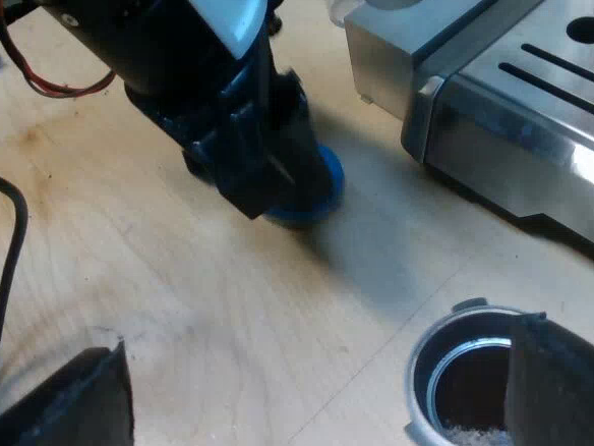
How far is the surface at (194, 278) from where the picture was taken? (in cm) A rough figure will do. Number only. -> 31
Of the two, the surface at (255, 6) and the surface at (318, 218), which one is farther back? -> surface at (318, 218)
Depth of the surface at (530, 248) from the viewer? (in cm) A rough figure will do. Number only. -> 28
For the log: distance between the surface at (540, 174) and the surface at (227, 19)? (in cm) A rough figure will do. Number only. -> 14
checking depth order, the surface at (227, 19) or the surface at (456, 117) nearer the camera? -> surface at (227, 19)
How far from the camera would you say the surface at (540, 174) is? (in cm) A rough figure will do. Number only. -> 25
